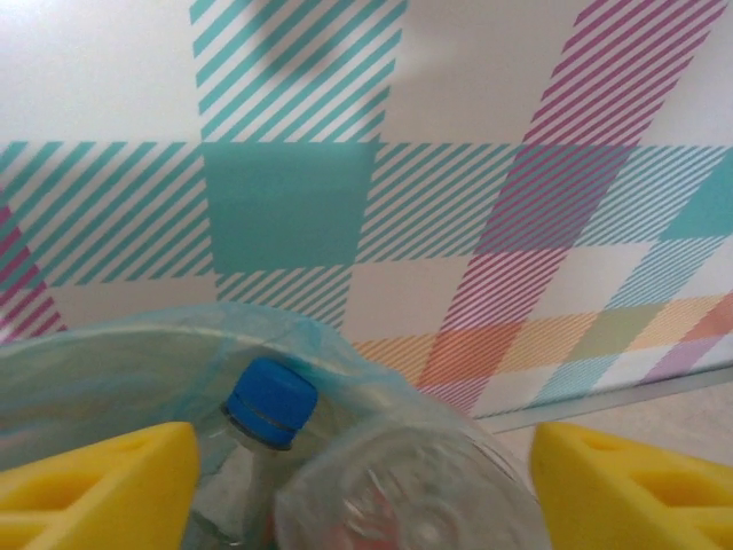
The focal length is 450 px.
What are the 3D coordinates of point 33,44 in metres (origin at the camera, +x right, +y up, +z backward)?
(-0.120, 0.086, -0.164)

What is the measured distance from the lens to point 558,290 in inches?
15.12

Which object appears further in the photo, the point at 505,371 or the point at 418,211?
the point at 505,371

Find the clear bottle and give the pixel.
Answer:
(401, 510)

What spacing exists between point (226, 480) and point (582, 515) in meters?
0.14

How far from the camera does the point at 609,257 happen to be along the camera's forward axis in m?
0.37

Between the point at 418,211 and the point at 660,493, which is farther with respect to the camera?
the point at 418,211

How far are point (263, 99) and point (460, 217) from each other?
0.475 feet

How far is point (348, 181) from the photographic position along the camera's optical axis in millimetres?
246

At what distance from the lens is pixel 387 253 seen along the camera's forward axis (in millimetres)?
296

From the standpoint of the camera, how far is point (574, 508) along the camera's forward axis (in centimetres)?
7.6

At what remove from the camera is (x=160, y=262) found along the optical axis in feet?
0.82

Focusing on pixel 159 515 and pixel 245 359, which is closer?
pixel 159 515

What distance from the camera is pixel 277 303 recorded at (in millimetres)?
300

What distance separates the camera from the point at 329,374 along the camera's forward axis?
178mm

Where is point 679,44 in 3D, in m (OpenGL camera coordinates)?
(0.171, 0.125, -0.239)

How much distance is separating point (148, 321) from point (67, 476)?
0.388 ft

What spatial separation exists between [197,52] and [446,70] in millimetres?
113
